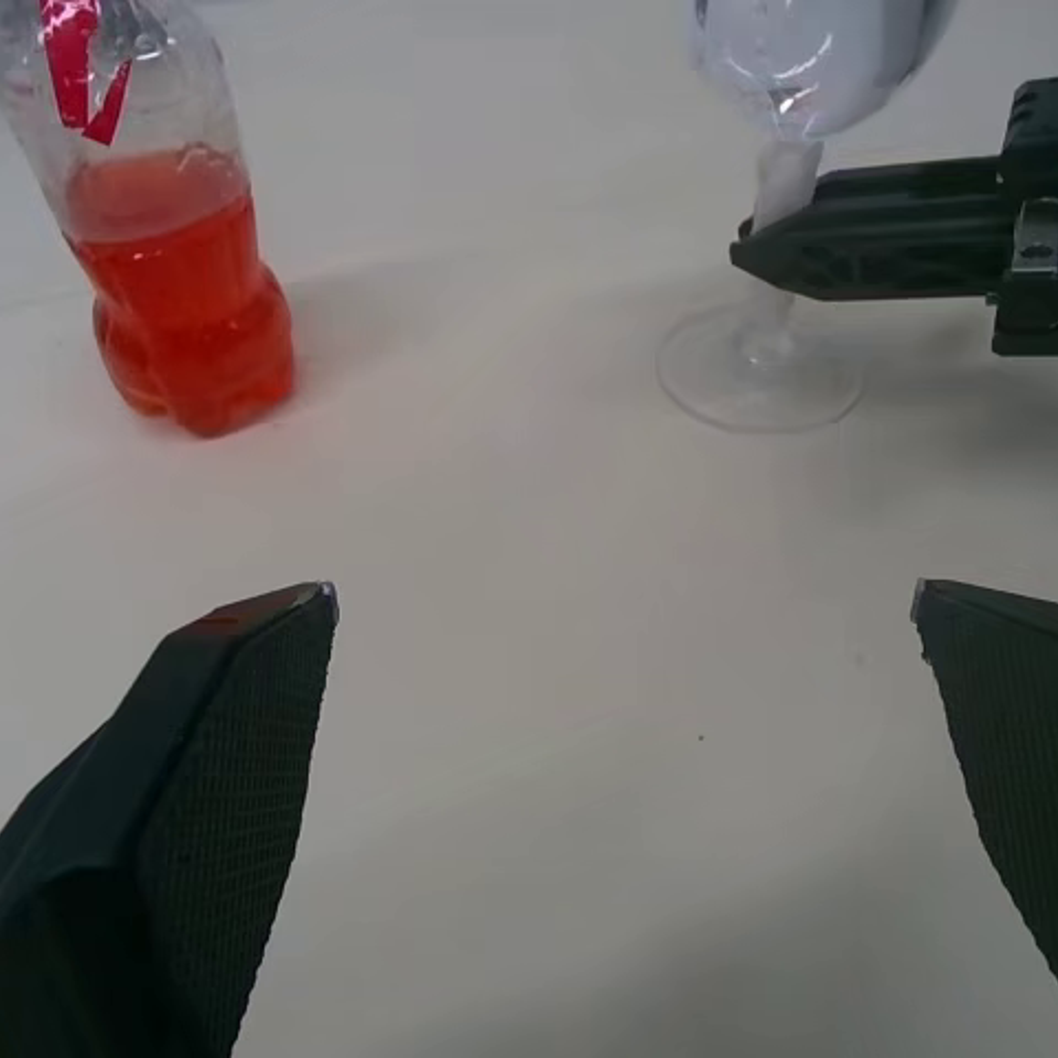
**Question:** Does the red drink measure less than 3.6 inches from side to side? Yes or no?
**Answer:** yes

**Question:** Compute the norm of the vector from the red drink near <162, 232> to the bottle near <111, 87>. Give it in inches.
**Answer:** 1.4

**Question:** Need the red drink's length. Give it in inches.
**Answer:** 3.2

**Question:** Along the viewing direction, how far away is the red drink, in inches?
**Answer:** 9.1

